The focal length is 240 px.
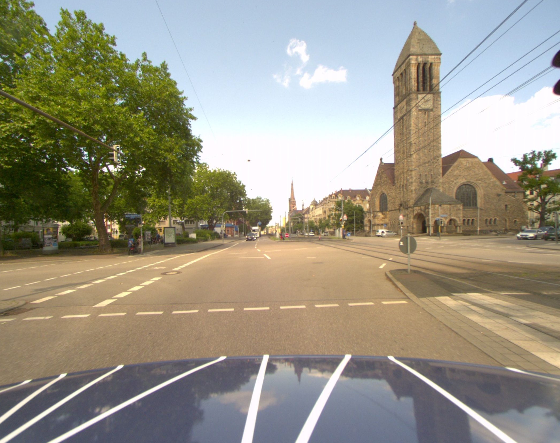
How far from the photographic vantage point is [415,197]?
188 ft

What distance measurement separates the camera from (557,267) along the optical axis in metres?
9.90

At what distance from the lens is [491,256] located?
13890mm

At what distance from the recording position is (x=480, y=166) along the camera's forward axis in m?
60.5

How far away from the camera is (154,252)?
21508 mm

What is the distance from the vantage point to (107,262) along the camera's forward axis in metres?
14.4

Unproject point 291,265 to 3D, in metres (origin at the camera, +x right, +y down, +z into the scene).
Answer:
(0.48, 2.07, 11.24)

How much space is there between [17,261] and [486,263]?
28.7 metres

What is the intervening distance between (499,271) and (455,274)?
2119mm

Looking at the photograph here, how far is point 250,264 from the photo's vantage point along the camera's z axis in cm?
1195

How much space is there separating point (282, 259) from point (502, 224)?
229 ft

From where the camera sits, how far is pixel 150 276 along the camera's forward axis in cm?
906

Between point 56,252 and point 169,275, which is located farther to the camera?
point 56,252

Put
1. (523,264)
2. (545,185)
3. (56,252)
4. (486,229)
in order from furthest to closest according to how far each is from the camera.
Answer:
(545,185)
(486,229)
(56,252)
(523,264)

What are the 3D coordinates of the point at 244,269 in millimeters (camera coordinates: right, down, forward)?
(-1579, 2070, 10213)

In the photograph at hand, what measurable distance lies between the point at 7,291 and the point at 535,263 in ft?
67.0

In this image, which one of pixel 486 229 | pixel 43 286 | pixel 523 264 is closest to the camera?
pixel 43 286

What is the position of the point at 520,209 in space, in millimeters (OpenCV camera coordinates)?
(57304, -2774, 62001)

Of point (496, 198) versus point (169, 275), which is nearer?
point (169, 275)

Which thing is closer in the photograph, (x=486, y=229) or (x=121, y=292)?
(x=121, y=292)

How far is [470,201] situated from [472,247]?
1945 inches

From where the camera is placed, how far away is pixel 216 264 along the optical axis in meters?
12.1

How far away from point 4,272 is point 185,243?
2464cm
